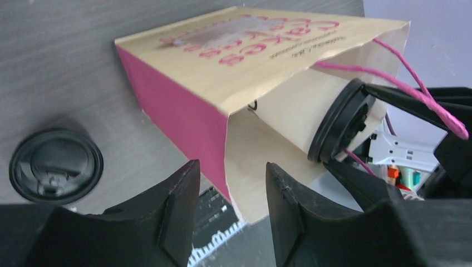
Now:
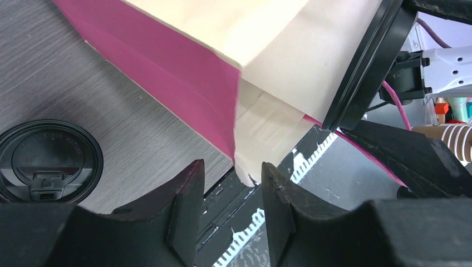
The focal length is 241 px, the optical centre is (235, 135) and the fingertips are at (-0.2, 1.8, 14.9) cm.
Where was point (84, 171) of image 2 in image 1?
[84, 175]
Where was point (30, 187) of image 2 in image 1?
[39, 182]
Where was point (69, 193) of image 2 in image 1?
[67, 192]
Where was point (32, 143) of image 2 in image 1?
[51, 147]
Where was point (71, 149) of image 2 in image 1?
[79, 157]
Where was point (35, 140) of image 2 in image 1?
[54, 144]
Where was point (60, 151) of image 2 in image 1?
[70, 157]
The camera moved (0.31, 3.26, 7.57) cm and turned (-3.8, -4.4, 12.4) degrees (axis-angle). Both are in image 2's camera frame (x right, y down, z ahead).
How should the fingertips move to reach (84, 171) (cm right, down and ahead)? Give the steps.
In image 1: (84, 175)
Lens distortion: small
Without the rotation = (84, 175) rotated by (3.8, 4.4, -12.4) degrees = (120, 185)
Shift in x = 120 - 84 = 36 px
Pixels from centre = 120 - 235 = -115 px
Depth = (focal length * move right - pixels from centre * move ahead) / shift = (241 * 0.31 - (-115) * 7.57) / 36 = (74.71 - (-870.55)) / 36 = 945.26 / 36 = 26.3 cm
Right of the camera ~ -16.7 cm
Down from the camera ~ 4.0 cm
Offset = (right, down, depth) - fingertips = (-16.7, 4.0, 26.3) - (-0.2, 1.8, 14.9) = (-16.5, 2.2, 11.4) cm
Is that point where the fingertips would close? no
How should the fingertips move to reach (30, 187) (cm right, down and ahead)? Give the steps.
In image 1: (39, 182)
Lens distortion: small
Without the rotation = (39, 182) rotated by (3.8, 4.4, -12.4) degrees = (82, 200)
Shift in x = 82 - 30 = 52 px
Pixels from centre = 82 - 235 = -153 px
Depth = (focal length * move right - pixels from centre * move ahead) / shift = (241 * 0.31 - (-153) * 7.57) / 52 = (74.71 - (-1158.21)) / 52 = 1232.92 / 52 = 23.7 cm
Right of the camera ~ -20.4 cm
Down from the camera ~ 5.2 cm
Offset = (right, down, depth) - fingertips = (-20.4, 5.2, 23.7) - (-0.2, 1.8, 14.9) = (-20.2, 3.4, 8.8) cm
Is that point where the fingertips would close? no
